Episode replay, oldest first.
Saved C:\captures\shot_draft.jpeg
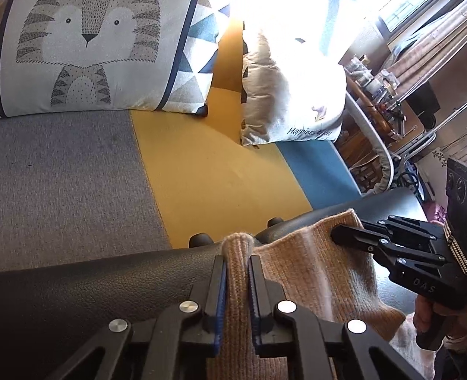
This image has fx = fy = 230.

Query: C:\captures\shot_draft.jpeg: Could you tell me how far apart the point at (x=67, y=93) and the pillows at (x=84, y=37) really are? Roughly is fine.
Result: 10 centimetres
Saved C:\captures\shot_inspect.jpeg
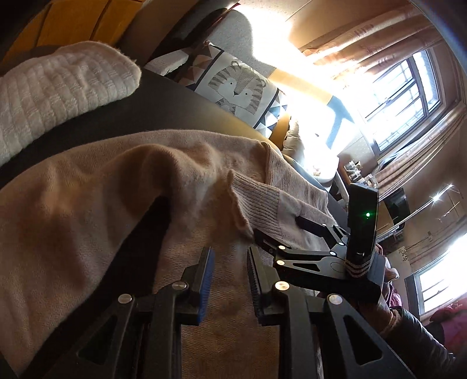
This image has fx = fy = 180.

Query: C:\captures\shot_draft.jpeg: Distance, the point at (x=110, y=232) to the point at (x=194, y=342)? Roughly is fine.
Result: 27 centimetres
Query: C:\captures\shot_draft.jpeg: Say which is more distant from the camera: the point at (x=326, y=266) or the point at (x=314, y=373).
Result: the point at (x=326, y=266)
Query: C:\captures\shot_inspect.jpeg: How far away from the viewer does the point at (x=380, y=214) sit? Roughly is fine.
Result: 181 centimetres
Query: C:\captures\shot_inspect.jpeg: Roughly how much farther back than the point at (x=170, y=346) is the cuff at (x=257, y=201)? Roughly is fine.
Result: 19 centimetres
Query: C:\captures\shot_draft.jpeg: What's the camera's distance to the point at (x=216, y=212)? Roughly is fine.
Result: 40 centimetres
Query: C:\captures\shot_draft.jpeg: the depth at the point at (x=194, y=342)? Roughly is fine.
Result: 6 centimetres
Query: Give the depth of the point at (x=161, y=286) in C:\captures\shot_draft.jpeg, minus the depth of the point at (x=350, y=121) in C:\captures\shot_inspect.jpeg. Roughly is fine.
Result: -80 centimetres
